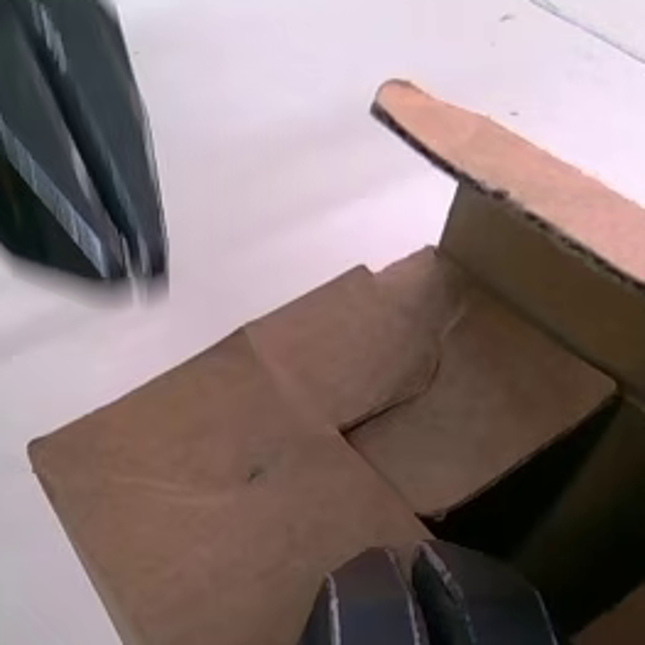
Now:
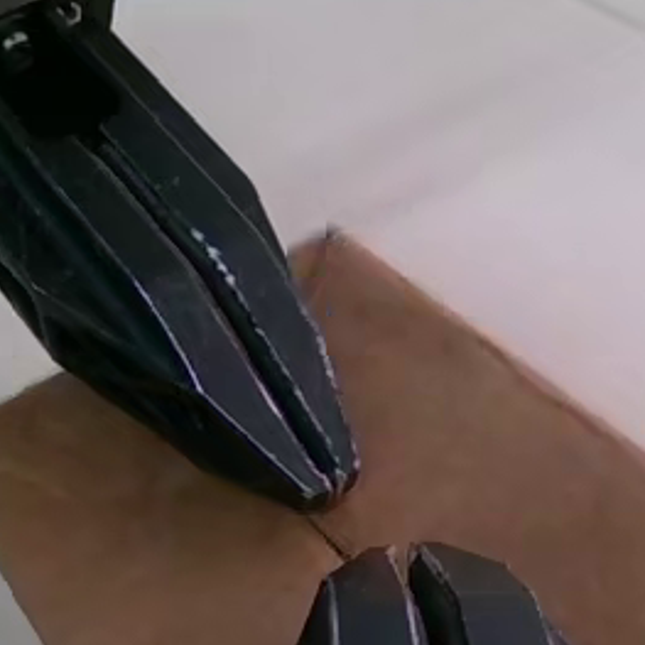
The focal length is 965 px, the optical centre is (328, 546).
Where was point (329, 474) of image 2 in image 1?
moved
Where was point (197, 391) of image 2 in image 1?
moved
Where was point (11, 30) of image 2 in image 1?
out of view
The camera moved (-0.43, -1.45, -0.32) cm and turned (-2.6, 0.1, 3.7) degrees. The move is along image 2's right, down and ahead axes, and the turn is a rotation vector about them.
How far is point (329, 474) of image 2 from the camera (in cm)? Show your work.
Match in image 1: it moved, so can't triangulate
Estimated depth ≈ 11.9 cm
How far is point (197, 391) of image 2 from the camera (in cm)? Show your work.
Match in image 1: it moved, so can't triangulate
Estimated depth ≈ 11.7 cm
